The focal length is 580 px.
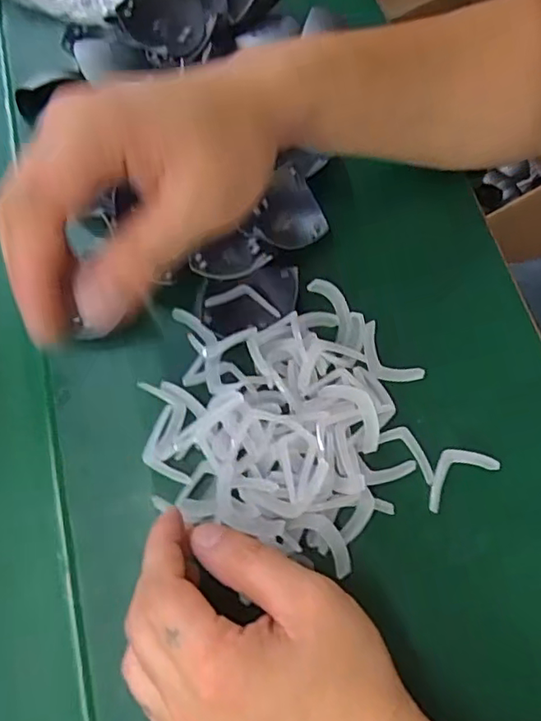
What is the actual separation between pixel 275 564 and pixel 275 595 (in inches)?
0.55

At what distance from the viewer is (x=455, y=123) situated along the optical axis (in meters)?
0.330

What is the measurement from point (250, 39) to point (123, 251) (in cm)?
26.3

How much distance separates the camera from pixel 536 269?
0.518 meters

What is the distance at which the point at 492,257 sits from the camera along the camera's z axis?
0.438 m

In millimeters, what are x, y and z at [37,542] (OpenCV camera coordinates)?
(-323, 251, 866)

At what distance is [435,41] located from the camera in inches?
11.98

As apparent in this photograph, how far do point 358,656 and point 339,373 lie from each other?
148mm

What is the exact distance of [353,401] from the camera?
13.23 inches

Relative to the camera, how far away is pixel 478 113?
332 millimetres

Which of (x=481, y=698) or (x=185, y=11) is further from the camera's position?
(x=185, y=11)

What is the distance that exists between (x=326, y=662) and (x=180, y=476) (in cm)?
13.1

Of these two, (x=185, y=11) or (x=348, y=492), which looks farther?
(x=185, y=11)

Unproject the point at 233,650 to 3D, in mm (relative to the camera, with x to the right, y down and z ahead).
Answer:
(-13, 118, 249)

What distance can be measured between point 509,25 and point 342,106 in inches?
4.81

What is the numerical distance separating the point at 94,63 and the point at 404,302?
0.293 metres

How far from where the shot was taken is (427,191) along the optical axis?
0.413 metres

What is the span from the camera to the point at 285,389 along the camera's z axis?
0.342 meters

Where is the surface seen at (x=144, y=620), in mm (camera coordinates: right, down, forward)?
(-53, 113, 268)

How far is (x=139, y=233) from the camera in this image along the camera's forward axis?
0.238 metres

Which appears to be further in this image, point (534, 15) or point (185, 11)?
point (185, 11)
